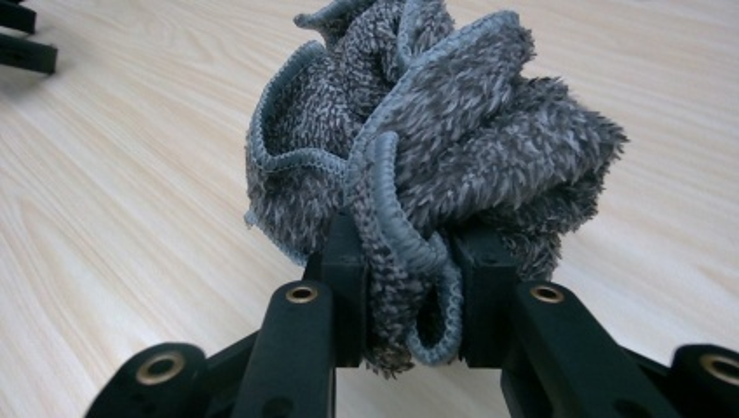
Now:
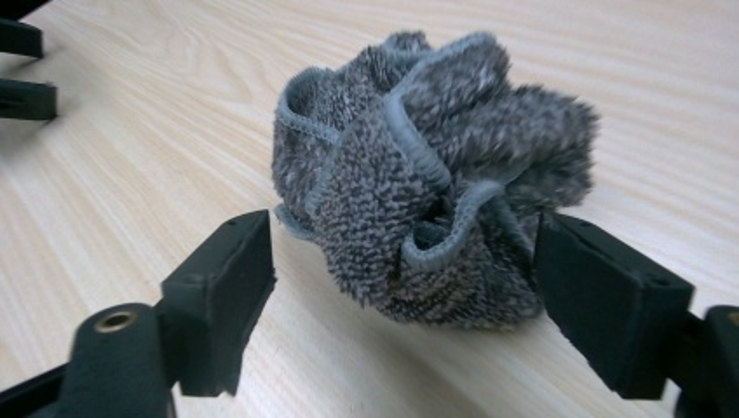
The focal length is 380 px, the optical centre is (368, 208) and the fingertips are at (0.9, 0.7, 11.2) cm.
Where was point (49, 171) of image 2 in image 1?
[55, 107]
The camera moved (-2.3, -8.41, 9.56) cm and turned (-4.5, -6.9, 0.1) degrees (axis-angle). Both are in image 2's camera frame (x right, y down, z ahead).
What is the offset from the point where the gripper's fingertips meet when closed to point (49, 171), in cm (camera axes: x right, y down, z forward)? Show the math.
Match in image 1: (55, 107)
Lens distortion: small
Corrected for the turn = (55, 107) rotated by (4.5, 6.9, -0.1) degrees = (119, 85)
Parallax in y = 85 - 171 = -86 px
Pixels from centre = 85 - 208 = -123 px
Depth = (focal length * move down - pixels from centre * move ahead) / parallax = (380 * (-8.41) - (-123) * 9.56) / (-86) = (-3195.8 - (-1175.88)) / (-86) = -2019.92 / (-86) = 23.5 cm
Right of the camera ~ -20.0 cm
Down from the camera ~ -2.3 cm
Offset = (right, down, depth) - fingertips = (-20.0, -2.3, 23.5) - (0.9, 0.7, 11.2) = (-20.9, -3.0, 12.3) cm
Is that point where the fingertips would close? no
